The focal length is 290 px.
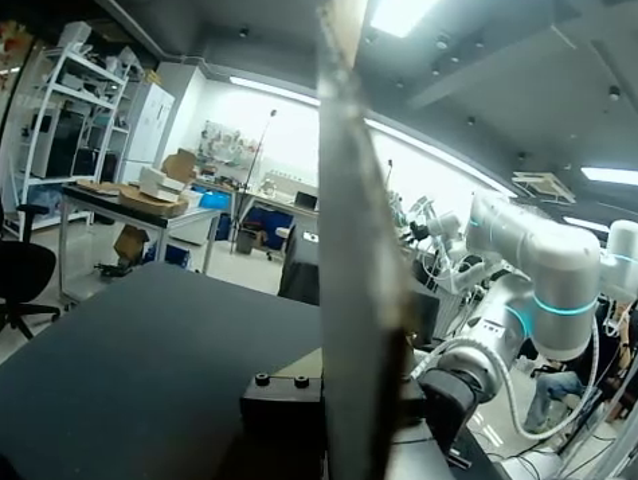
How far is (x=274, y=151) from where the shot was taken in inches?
182.46

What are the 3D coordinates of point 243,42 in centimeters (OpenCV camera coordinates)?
(-127.0, -325.3, 370.0)

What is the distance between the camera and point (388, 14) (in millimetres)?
1508

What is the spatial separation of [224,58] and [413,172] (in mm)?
3851

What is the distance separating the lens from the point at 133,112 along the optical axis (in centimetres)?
280.1

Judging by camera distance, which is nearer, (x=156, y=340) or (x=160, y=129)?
(x=156, y=340)

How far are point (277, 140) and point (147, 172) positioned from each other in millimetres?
3628

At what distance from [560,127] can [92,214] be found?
6281 millimetres

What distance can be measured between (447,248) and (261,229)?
3.159 meters

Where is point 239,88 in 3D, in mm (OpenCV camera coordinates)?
(-1433, -2711, 4385)

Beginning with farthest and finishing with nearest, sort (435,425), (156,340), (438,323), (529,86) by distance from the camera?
(529,86) > (438,323) > (156,340) > (435,425)

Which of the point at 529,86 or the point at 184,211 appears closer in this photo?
the point at 184,211

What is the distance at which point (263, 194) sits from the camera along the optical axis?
4409 millimetres

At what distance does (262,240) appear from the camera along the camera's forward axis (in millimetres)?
4117

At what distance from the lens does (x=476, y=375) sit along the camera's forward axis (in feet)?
0.915

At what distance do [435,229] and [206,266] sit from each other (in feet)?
5.700

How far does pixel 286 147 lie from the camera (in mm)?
4660

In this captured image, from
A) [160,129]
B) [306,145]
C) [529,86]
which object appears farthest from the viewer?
[306,145]

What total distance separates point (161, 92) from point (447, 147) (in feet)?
15.435

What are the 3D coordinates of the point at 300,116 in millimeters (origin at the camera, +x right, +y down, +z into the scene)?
(-345, -2174, 4632)

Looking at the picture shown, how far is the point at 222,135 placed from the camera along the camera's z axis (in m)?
4.448

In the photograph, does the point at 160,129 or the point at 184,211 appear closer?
the point at 184,211

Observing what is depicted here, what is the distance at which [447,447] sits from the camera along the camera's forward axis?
0.739ft
